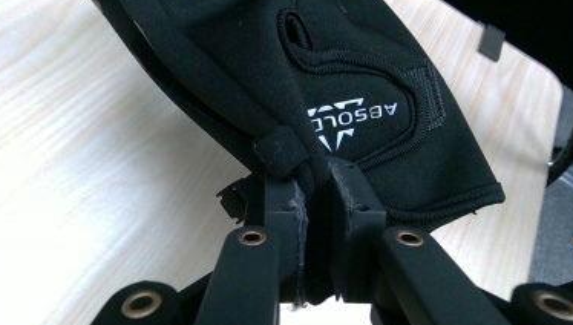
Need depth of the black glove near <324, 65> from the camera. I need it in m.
0.095 m
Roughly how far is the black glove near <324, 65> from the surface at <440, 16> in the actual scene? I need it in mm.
296 mm
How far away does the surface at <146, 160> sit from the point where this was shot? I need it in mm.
195 mm
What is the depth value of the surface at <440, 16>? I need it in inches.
12.9 in
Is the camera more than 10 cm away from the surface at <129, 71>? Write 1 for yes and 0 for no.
1
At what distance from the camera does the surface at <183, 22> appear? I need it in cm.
8.7 cm
